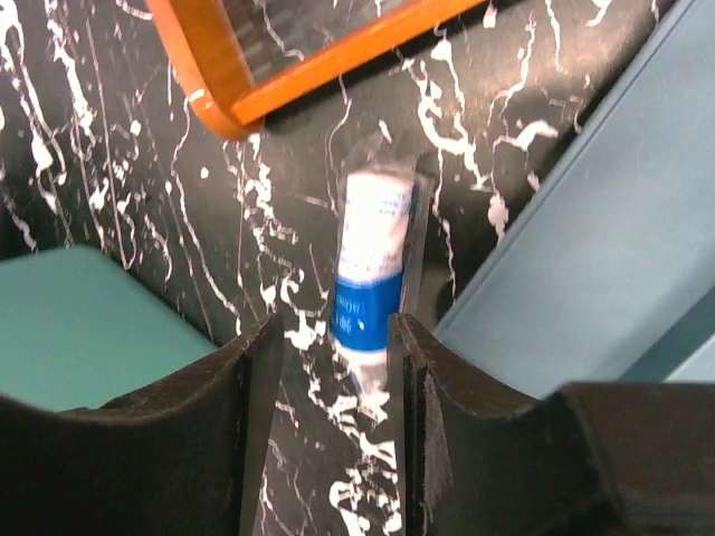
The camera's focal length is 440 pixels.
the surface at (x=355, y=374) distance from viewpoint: 9.4 inches.
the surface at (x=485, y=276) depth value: 6.7 inches.
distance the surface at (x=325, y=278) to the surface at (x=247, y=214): 2.1 inches.
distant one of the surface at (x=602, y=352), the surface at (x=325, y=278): The surface at (x=325, y=278).
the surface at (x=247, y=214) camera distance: 9.1 inches.
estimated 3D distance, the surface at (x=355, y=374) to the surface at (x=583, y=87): 6.7 inches.
